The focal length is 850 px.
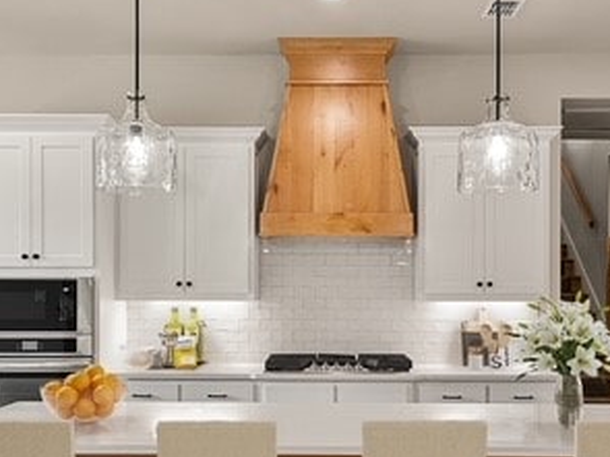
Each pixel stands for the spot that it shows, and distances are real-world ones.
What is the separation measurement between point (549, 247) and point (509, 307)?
538 mm

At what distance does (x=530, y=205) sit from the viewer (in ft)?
17.9

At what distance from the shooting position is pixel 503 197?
214 inches

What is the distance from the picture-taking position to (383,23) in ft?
17.1

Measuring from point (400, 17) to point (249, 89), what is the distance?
1.33 m

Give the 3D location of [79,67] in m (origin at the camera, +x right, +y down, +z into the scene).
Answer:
(-1.56, -1.11, 6.04)

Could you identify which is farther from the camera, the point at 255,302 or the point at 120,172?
the point at 255,302

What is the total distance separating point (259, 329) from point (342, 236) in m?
0.88

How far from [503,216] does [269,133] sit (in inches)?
66.3

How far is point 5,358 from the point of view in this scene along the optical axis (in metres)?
5.13

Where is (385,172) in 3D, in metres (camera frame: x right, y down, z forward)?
(0.51, -0.35, 5.40)

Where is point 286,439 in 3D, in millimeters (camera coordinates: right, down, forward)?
(-65, 747, 2985)

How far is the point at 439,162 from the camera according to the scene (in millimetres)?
5501

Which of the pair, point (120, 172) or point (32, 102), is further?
point (32, 102)

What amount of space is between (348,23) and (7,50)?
7.89ft

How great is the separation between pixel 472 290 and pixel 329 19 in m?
1.90

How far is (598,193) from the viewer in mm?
9998

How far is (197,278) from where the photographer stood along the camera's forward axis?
5.48 metres

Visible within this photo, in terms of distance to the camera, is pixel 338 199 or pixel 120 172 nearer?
pixel 120 172

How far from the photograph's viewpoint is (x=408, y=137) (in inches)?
231

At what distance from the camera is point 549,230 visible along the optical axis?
215 inches
